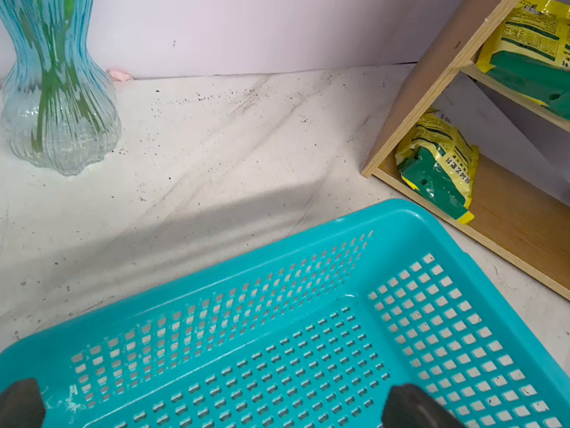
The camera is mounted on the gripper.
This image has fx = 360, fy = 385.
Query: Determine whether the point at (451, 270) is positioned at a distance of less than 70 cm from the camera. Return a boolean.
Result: True
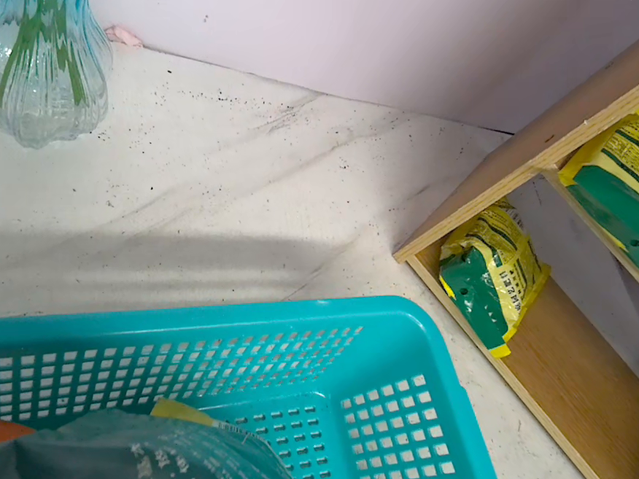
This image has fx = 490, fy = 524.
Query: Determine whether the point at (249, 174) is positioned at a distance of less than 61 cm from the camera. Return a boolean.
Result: True
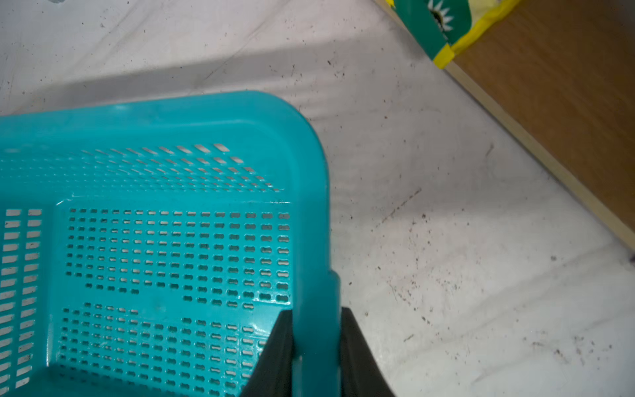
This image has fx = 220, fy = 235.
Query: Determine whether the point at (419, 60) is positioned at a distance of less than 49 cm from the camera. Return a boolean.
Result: True
